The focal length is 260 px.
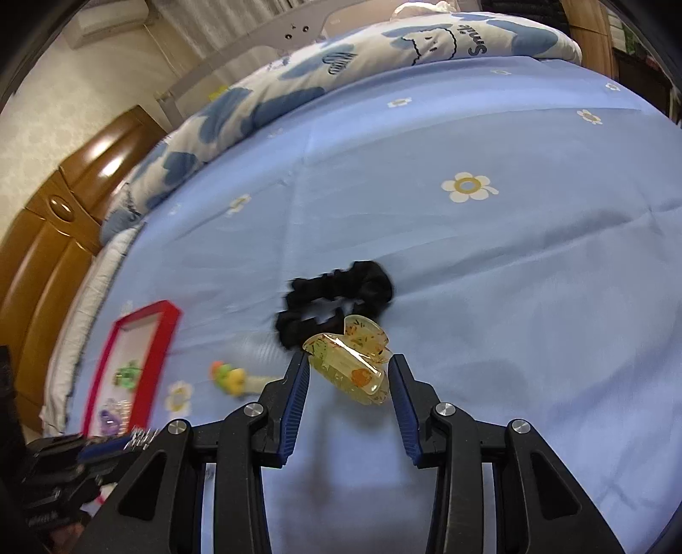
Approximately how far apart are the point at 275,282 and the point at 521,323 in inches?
7.96

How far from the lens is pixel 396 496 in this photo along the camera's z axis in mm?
104

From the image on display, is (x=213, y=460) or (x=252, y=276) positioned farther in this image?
(x=252, y=276)

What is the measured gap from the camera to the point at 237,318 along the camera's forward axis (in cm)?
23.3

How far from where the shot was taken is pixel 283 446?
69 millimetres

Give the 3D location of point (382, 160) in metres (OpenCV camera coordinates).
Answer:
(0.043, -0.157, 0.284)

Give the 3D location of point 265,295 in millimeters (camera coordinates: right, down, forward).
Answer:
(-74, 3, 233)

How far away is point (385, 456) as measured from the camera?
12.1 centimetres

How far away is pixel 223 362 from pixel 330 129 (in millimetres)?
421

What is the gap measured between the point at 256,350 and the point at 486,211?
22.0 cm

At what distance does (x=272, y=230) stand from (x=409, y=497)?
0.932 feet

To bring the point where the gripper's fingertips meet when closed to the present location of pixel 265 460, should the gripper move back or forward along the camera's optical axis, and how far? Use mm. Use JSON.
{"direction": "back", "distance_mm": 65}

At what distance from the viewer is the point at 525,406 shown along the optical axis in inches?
4.10

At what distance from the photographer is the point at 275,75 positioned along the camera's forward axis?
22.42 inches

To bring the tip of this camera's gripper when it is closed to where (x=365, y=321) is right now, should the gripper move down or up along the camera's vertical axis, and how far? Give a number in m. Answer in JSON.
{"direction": "up", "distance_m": 0.023}

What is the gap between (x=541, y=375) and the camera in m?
0.108

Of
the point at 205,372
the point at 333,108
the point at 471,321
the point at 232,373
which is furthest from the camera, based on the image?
the point at 333,108

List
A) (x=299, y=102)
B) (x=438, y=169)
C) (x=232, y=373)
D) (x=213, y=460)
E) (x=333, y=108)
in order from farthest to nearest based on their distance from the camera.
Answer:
(x=299, y=102), (x=333, y=108), (x=438, y=169), (x=232, y=373), (x=213, y=460)

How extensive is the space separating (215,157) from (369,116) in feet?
1.859

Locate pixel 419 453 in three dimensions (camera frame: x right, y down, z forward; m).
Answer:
(0.021, 0.047, 0.064)

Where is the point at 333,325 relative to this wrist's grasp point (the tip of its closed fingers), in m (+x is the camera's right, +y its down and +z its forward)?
(-0.009, -0.016, 0.032)

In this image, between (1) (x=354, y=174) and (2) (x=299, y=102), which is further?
(2) (x=299, y=102)

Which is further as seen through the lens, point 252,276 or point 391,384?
point 252,276

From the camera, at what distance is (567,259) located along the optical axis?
13.4cm

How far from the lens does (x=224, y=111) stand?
61.1cm

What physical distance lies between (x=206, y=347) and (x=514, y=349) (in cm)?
25.7

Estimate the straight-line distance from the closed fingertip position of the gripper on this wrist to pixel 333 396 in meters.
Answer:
0.039
